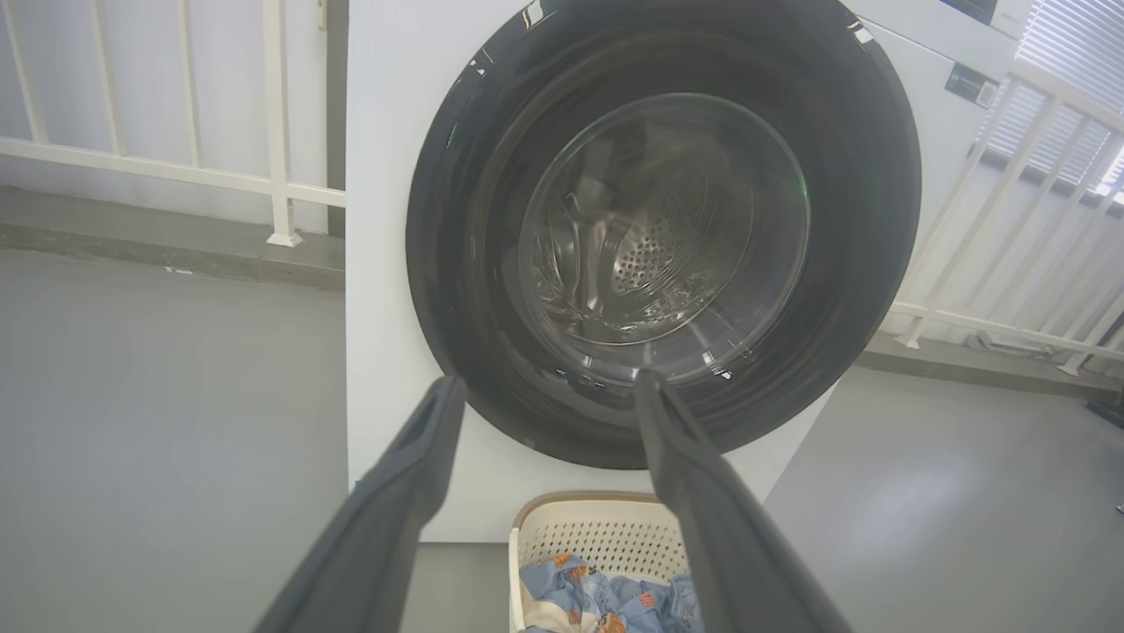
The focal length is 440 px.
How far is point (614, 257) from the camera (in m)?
0.47
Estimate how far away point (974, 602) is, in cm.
69.0
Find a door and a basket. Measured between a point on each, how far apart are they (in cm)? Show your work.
Door: pixel (457, 263), depth ≈ 37.6 cm
Basket: pixel (607, 532), depth ≈ 58.5 cm
Difference in the image plane ≈ 37.2 cm
Depth difference = 58.5 - 37.6 = 20.9 cm
Straight-line distance = √(difference in the image plane² + depth difference²) = √(37.2² + 20.9²) = 42.7 cm
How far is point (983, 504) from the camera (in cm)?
93.1
